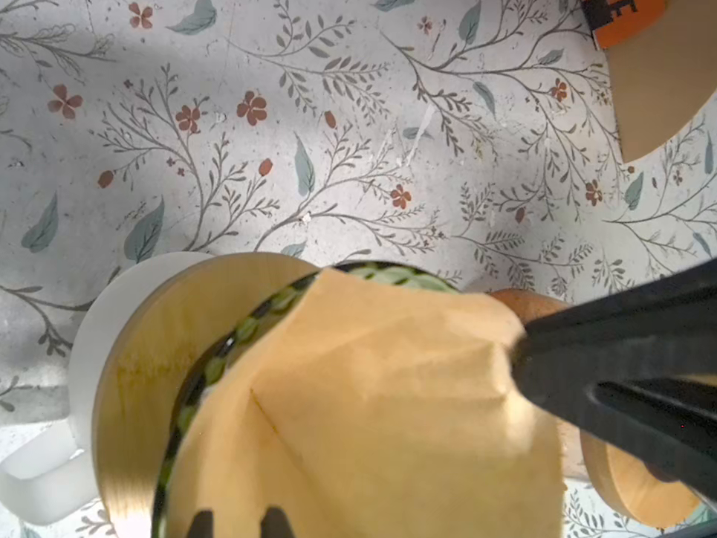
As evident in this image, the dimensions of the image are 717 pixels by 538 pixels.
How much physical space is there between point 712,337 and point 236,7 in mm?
232

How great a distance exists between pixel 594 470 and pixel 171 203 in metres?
0.224

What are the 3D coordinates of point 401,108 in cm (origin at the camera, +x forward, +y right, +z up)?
(31.4, 2.2, 9.0)

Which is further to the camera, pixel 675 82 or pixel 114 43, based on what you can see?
pixel 675 82

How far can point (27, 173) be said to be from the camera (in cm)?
18.9

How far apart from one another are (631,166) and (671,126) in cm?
5.0

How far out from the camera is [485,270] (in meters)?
0.357

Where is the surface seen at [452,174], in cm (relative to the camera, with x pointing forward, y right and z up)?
(34.0, 5.5, 5.6)

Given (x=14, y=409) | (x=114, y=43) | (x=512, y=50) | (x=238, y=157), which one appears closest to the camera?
(x=14, y=409)

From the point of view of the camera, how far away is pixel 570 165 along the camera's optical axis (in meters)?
0.408

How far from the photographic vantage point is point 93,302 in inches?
7.85

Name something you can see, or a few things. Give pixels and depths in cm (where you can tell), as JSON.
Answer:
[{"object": "green-patterned glass dripper", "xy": [218, 348]}, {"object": "tan paper coffee filter", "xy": [371, 425]}, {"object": "white mug", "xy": [47, 471], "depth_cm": 14.7}]

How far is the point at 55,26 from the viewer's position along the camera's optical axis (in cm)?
19.4

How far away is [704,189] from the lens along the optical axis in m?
0.514

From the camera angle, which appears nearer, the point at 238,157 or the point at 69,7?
the point at 69,7

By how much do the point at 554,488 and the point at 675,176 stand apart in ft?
1.378

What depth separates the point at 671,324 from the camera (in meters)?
0.117

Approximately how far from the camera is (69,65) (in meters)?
0.199
